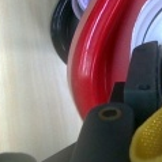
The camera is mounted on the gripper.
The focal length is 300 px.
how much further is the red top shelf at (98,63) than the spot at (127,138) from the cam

In this image, the red top shelf at (98,63) is behind the spot at (127,138) by roughly 4.2 inches.

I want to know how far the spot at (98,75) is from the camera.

The camera depth at the spot at (98,75) is 6.9 inches.

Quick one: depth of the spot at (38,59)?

The z-distance from the camera to the spot at (38,59) is 19.0 inches.

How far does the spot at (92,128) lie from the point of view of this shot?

In camera coordinates, the spot at (92,128) has a depth of 2.8 inches.

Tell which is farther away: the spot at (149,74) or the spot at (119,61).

Comparing the spot at (149,74) with the spot at (119,61), the object at greater depth is the spot at (119,61).

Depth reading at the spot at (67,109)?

The distance from the camera to the spot at (67,109) is 20.1 inches.

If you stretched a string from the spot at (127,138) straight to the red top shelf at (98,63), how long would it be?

The estimated distance from the red top shelf at (98,63) to the spot at (127,138) is 4.3 inches.

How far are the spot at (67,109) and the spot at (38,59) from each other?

The vector from the spot at (67,109) to the spot at (38,59) has a length of 3.7 inches.

